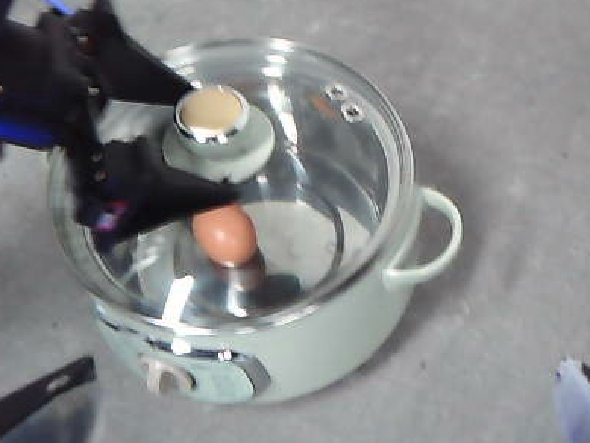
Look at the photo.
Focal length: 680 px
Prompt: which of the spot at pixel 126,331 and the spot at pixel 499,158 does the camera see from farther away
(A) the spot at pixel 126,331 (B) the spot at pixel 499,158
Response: B

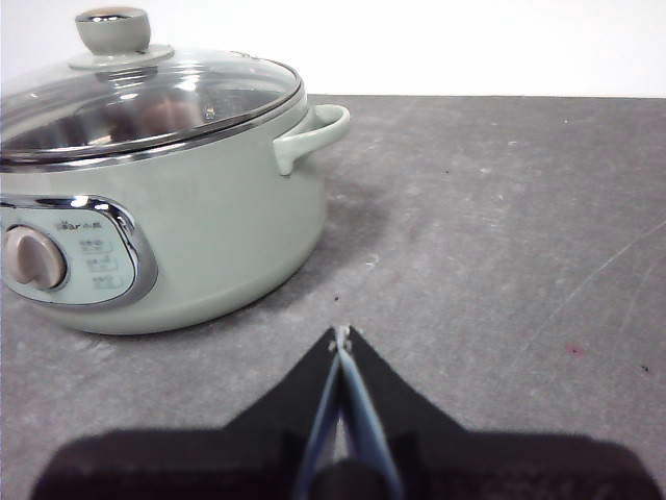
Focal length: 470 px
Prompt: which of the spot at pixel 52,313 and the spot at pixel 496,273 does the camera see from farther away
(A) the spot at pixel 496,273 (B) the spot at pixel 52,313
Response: A

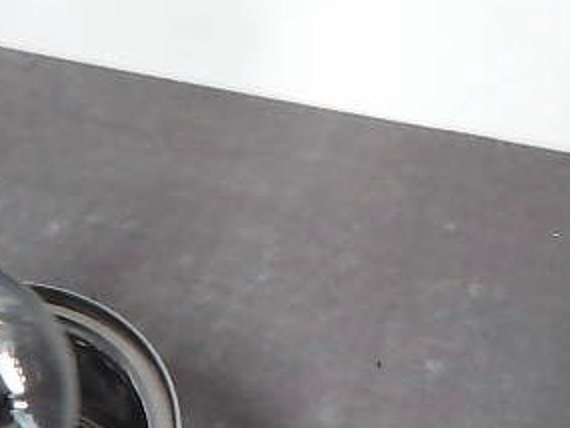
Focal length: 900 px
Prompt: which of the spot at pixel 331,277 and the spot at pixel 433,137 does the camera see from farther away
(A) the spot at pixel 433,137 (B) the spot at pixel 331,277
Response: A

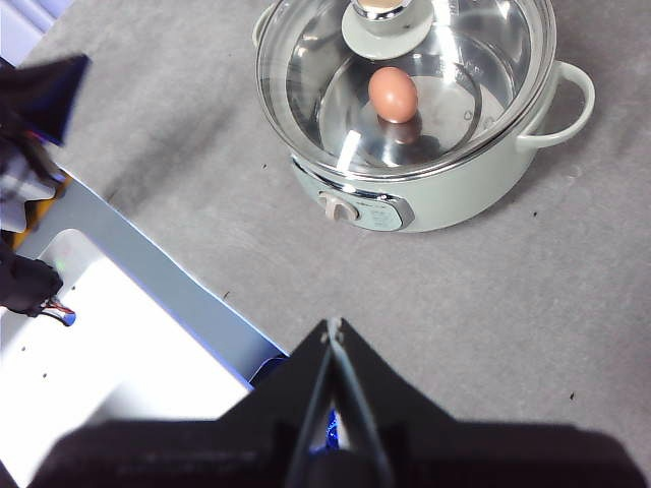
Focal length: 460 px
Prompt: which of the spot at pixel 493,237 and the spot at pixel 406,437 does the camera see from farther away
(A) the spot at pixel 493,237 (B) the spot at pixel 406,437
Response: A

